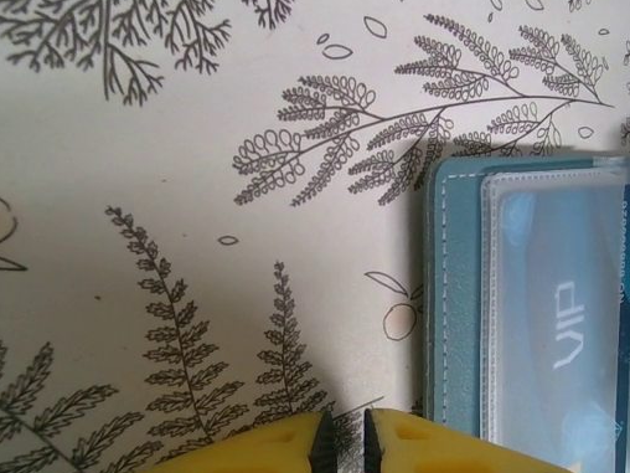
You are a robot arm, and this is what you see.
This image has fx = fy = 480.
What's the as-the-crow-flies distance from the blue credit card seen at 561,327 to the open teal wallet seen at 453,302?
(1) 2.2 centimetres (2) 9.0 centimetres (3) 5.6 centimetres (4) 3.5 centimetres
4
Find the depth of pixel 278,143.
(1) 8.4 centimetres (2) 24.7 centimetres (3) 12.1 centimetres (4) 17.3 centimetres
1
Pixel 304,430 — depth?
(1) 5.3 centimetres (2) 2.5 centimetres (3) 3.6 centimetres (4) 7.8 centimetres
4
